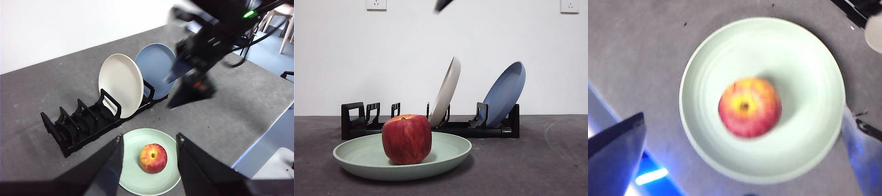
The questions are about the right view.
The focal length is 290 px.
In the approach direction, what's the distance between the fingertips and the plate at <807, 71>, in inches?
Looks like 8.9 inches.

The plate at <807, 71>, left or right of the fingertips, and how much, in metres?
Around 0.077 metres to the right.

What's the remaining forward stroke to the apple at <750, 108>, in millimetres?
Looks like 157 millimetres.

